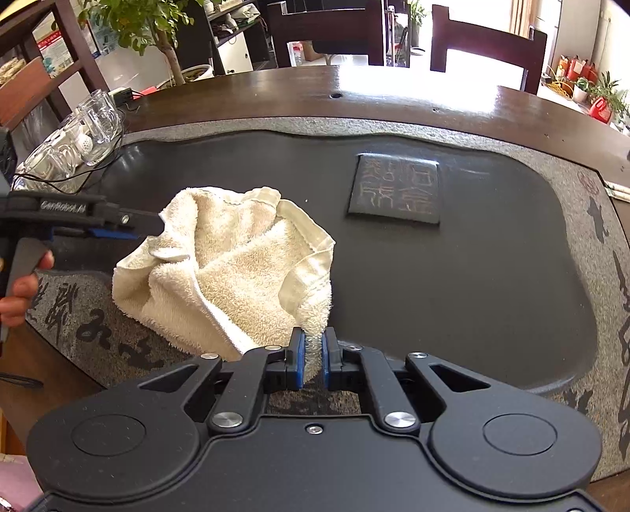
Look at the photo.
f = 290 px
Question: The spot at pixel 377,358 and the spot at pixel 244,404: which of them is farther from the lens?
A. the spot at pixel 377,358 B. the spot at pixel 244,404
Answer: A.

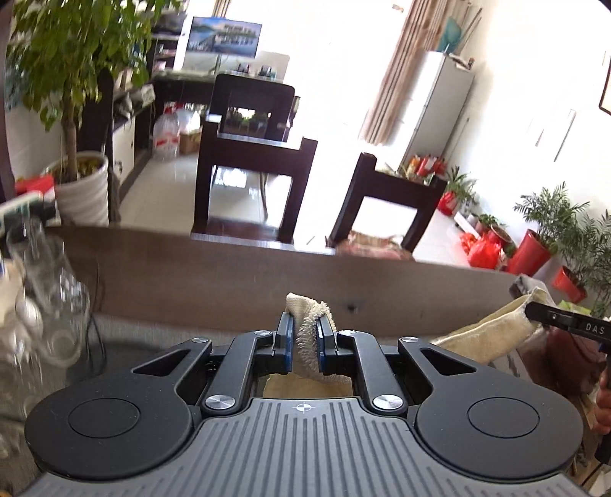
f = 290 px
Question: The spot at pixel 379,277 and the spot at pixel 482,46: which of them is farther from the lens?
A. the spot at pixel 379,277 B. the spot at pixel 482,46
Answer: B.

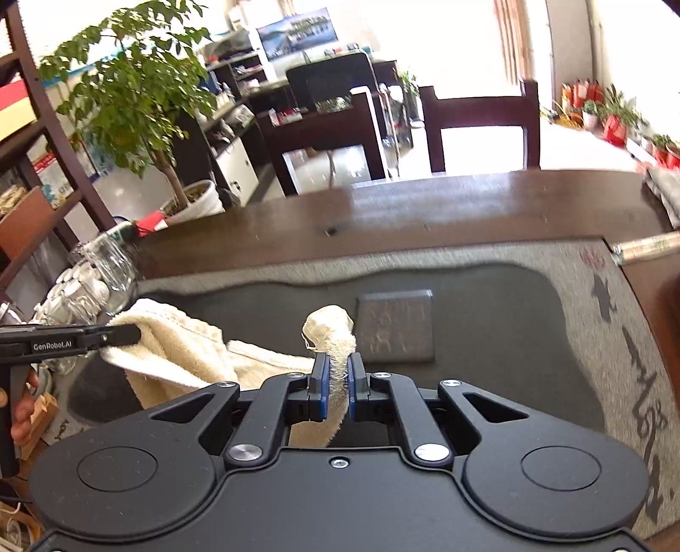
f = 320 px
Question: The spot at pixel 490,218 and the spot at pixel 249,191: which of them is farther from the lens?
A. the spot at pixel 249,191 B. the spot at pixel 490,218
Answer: A.

